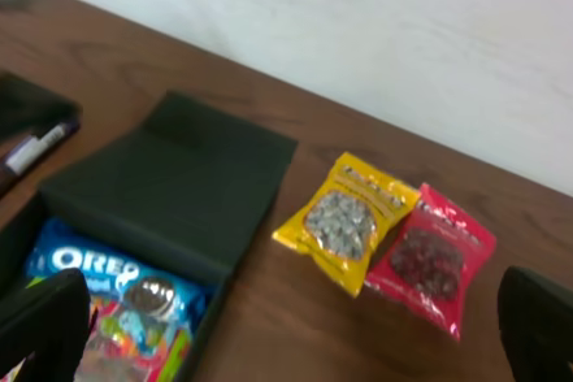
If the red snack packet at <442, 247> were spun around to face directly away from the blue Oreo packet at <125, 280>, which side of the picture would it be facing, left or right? right
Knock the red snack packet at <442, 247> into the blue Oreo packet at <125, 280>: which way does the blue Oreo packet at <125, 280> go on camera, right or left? left
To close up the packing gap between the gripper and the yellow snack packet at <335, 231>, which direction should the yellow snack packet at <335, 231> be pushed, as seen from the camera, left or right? left
